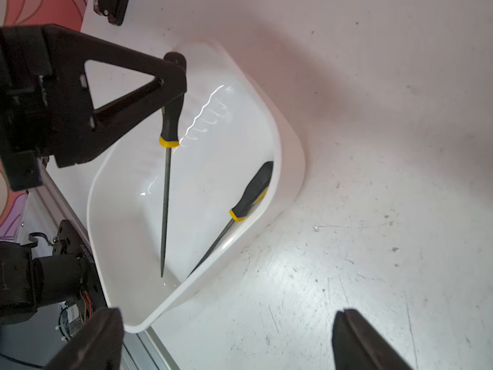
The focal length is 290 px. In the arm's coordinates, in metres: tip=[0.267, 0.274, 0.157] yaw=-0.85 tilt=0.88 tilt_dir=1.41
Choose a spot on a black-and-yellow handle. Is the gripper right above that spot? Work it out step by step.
Black-and-yellow handle: at (257, 187)
Going straight down, the gripper lands at: (361, 266)
Error right in the image: about -0.079 m
Error up in the image: about 0.054 m
Image right, in the arm's axes = (cos(yaw), sin(yaw)) = (cos(-0.85), sin(-0.85)) = (0.660, -0.751)
Image up, in the arm's axes = (-sin(yaw), cos(yaw)) = (0.751, 0.660)
Move = error right * image right + error up * image up = -0.079 * (0.660, -0.751) + 0.054 * (0.751, 0.660) = (-0.012, 0.095) m
Goal = tip + move = (0.267, 0.274) + (-0.012, 0.095) = (0.255, 0.369) m
Length of the move = sqrt((-0.012)^2 + 0.095^2) = 0.096 m
Lined up (within 0.02 m)? 0.096 >= 0.02, so no
